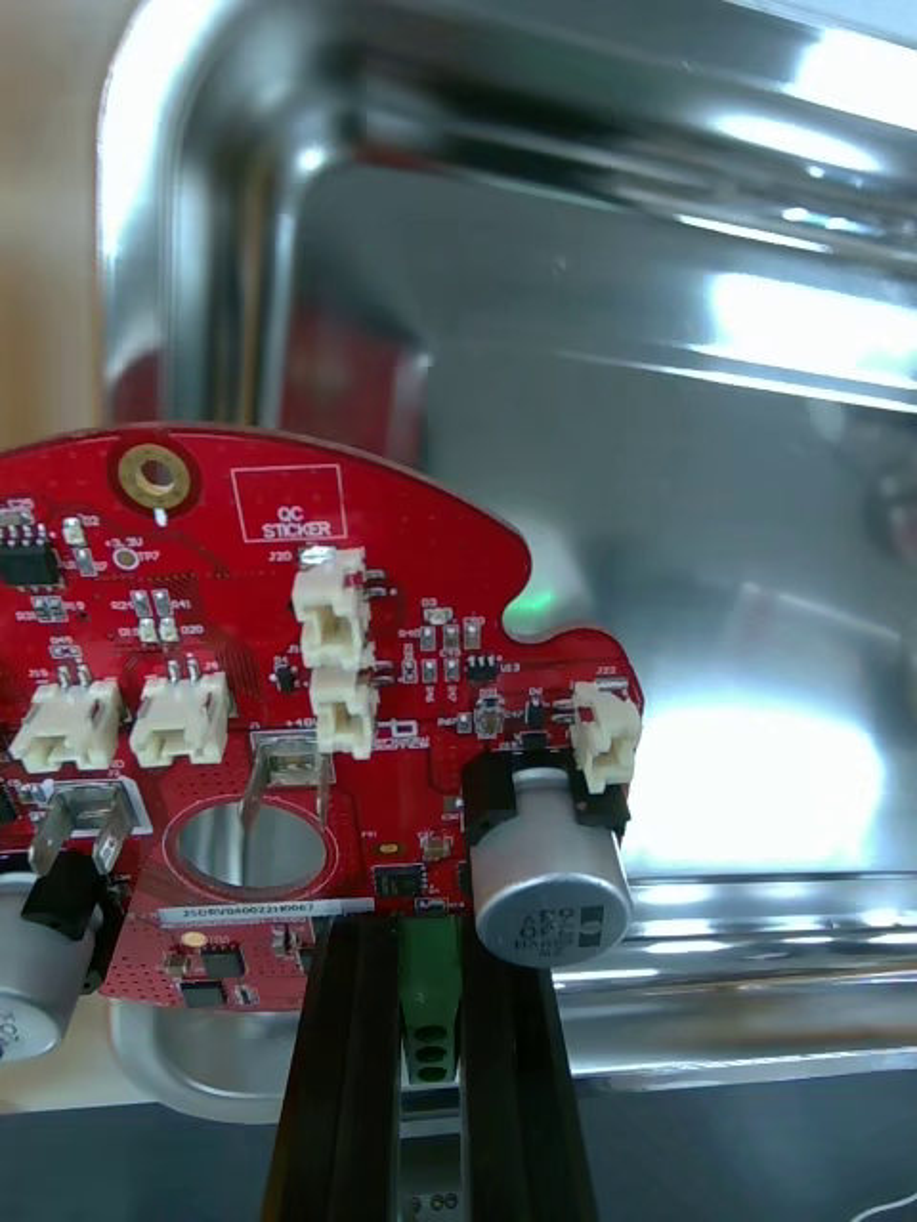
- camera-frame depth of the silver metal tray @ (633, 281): 6.2 inches
